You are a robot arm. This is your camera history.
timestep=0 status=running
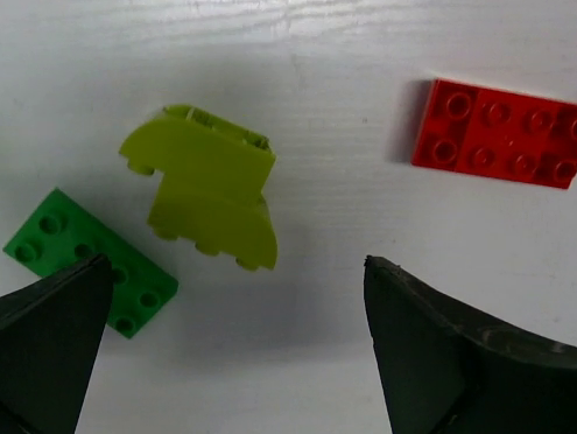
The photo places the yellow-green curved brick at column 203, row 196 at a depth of 0.151 m.
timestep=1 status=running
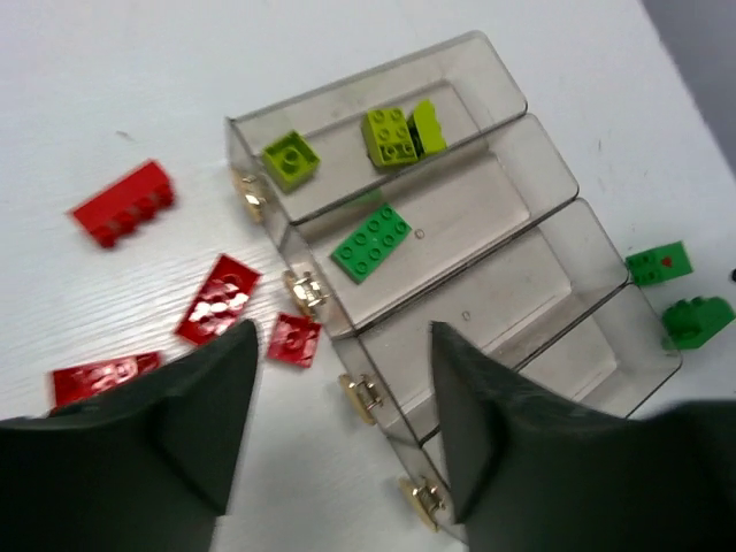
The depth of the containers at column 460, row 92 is 0.418 m.
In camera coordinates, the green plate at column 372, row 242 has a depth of 0.352 m.
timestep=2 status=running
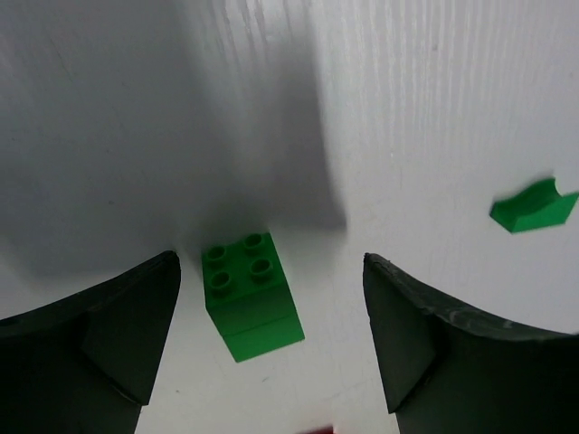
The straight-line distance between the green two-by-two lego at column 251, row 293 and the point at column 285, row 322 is 0.022 m.
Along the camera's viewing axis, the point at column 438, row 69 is 0.127 m out.
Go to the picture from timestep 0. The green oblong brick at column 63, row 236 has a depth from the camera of 0.170 m.
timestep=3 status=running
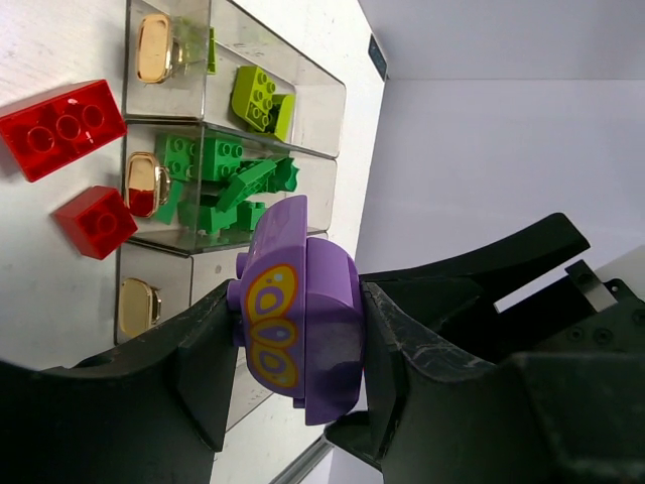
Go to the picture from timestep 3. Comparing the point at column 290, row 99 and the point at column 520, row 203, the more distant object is the point at column 520, row 203.
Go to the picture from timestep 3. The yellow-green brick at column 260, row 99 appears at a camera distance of 0.349 m.
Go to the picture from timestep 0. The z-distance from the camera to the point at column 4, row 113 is 0.161 m.
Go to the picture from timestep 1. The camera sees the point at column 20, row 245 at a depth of 0.293 m.
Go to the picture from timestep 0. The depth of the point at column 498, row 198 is 0.200 m.
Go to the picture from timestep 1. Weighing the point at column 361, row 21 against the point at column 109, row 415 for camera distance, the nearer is the point at column 109, row 415.
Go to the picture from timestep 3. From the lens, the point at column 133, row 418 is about 0.060 m away.
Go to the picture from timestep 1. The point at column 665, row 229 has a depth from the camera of 0.459 m.
